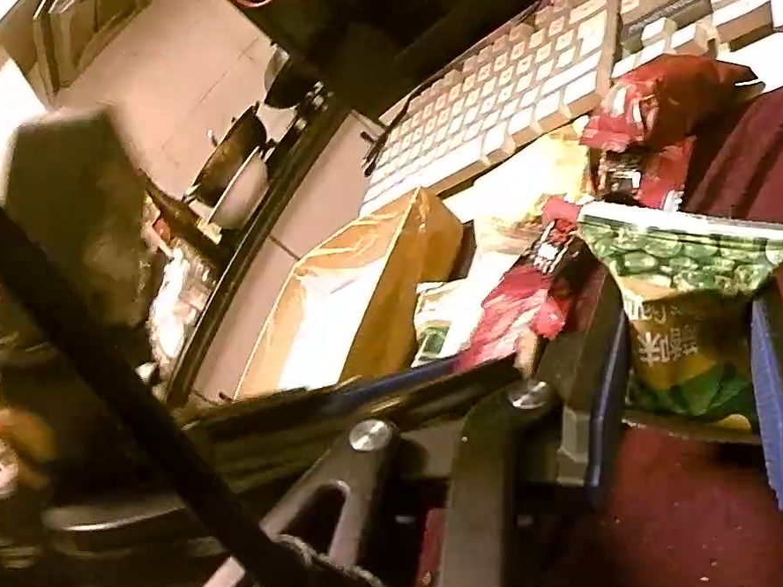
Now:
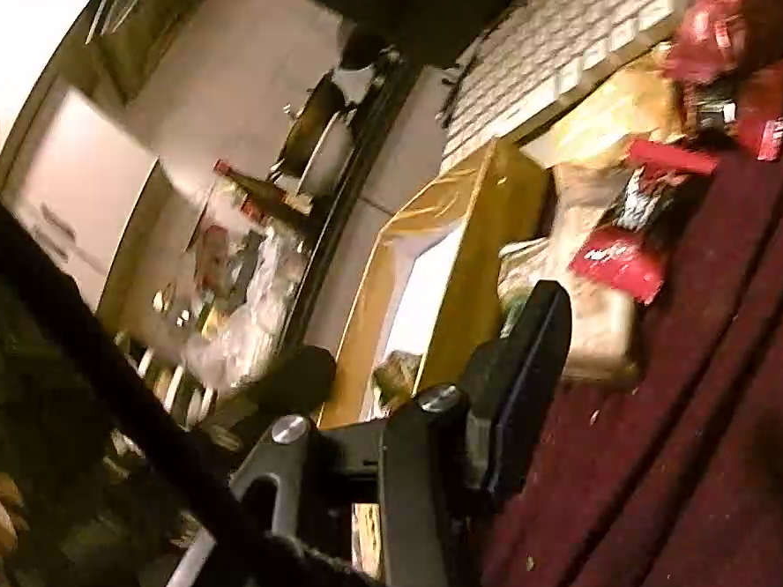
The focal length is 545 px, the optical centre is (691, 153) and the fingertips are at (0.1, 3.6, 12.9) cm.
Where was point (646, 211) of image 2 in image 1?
[556, 259]
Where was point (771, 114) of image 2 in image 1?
[673, 183]
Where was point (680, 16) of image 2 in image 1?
[602, 93]
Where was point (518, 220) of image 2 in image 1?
[434, 264]
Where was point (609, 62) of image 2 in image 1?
[533, 129]
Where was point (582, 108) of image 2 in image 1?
[503, 169]
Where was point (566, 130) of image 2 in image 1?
[486, 187]
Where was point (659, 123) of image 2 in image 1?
[574, 186]
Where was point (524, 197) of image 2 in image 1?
[440, 244]
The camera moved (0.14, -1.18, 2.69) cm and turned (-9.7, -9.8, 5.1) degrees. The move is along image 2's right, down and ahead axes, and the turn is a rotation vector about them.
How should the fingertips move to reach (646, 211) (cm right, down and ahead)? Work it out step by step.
Same point in image 1: (556, 259)
Lens distortion: too large to triangulate
Depth ~ 19.5 cm
Right of the camera = (x - centre x) * depth / focal length = (646 - 691) * 19.5 / 545 = -1.6 cm
Down from the camera = (y - centre y) * depth / focal length = (211 - 153) * 19.5 / 545 = 2.1 cm
Offset = (right, down, depth) - fingertips = (-1.6, 2.1, 19.5) - (0.1, 3.6, 12.9) = (-1.7, -1.5, 6.6) cm
Between the fingers? no
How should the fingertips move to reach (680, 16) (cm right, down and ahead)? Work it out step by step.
Same point in image 1: (602, 93)
Lens distortion: too large to triangulate
Depth ~ 25.6 cm
Right of the camera ~ -0.5 cm
Down from the camera ~ -6.6 cm
Offset = (right, down, depth) - fingertips = (-0.5, -6.6, 25.6) - (0.1, 3.6, 12.9) = (-0.6, -10.2, 12.7) cm
Between the fingers? no
